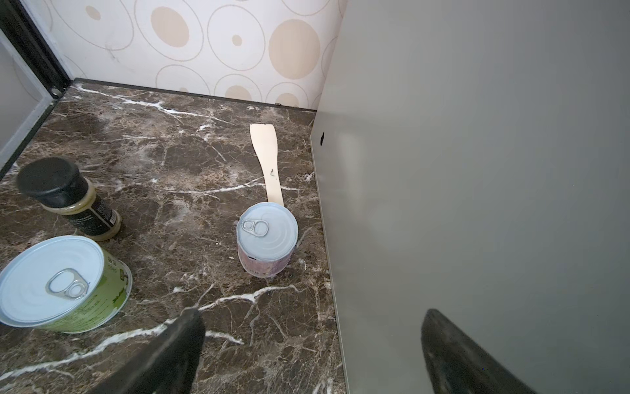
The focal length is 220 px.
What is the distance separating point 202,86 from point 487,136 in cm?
52.6

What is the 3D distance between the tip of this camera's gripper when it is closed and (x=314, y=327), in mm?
216

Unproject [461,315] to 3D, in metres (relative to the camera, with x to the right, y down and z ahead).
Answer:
(0.084, 0.062, 0.123)

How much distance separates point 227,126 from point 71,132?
0.756 feet

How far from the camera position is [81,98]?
382 millimetres

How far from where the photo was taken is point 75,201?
0.217 metres

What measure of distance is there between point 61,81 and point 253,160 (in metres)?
0.388

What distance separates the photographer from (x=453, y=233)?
0.423 feet

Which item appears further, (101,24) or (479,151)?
(101,24)

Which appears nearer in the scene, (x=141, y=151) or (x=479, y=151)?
(x=479, y=151)

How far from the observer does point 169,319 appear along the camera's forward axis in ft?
0.827

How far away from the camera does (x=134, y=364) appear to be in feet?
0.213

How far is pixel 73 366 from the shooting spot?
0.215 m

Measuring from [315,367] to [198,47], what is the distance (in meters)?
0.531

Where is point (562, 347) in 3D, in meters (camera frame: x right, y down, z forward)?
(0.094, 0.052, 0.082)

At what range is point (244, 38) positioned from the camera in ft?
1.379

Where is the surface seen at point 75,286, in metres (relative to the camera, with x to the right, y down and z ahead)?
(-0.215, 0.076, 0.200)

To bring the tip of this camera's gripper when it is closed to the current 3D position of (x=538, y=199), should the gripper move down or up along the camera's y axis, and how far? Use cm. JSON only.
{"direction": "up", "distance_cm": 5.0}

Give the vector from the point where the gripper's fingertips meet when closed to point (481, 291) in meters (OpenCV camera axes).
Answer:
(0.088, -0.006, 0.019)

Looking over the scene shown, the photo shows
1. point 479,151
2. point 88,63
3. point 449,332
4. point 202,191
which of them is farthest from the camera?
point 88,63

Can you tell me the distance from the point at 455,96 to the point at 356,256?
0.170m

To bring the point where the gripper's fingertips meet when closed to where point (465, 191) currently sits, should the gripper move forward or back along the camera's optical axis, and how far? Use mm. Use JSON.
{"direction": "forward", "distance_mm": 28}

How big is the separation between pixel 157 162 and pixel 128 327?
222 mm

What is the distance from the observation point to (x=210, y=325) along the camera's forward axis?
10.17 inches

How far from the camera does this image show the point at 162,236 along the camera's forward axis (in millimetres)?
297

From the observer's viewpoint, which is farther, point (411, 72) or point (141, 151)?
point (141, 151)

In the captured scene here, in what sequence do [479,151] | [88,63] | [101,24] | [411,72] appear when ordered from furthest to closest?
1. [88,63]
2. [101,24]
3. [411,72]
4. [479,151]
